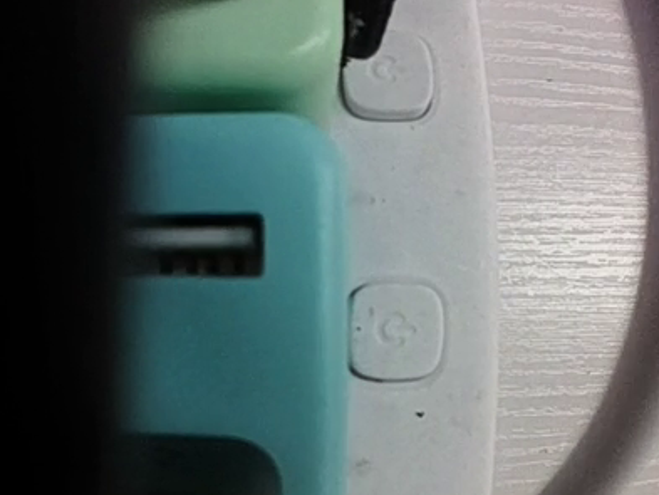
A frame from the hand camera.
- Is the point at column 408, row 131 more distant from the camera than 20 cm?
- No.
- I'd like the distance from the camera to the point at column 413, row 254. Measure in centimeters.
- 8.7 cm.
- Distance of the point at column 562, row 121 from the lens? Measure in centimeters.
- 12.2 cm.
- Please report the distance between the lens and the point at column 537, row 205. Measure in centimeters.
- 12.0 cm.
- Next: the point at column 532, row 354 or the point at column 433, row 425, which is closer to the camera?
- The point at column 433, row 425.
